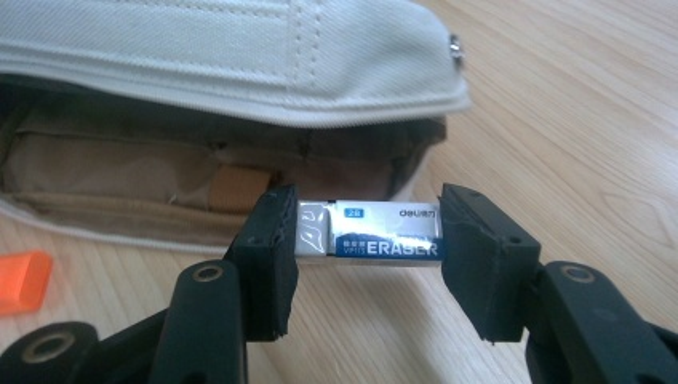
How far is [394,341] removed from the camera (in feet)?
0.42

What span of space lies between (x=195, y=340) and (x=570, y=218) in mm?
154

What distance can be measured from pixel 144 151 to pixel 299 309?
10.9cm

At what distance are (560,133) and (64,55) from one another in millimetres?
205

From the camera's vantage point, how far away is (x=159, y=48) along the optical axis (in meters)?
0.10

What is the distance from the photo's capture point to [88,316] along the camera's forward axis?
0.14 metres

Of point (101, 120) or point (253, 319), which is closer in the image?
point (253, 319)

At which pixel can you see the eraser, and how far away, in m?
[371,232], 0.086 m

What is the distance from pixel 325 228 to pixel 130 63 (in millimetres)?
79

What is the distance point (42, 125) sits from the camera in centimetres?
17.6

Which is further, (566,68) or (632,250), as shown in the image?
(566,68)

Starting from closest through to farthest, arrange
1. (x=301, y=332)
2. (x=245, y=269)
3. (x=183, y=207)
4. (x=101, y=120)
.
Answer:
(x=245, y=269) < (x=301, y=332) < (x=183, y=207) < (x=101, y=120)

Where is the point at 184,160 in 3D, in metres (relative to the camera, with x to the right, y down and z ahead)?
(-0.073, -0.015, 0.165)

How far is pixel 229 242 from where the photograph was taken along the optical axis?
14.5 cm

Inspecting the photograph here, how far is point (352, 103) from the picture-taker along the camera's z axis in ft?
0.31

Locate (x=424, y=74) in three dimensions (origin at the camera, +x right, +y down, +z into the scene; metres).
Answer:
(0.023, -0.031, 0.093)

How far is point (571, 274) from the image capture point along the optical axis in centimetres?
6.5

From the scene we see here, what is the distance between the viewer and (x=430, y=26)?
0.09 metres
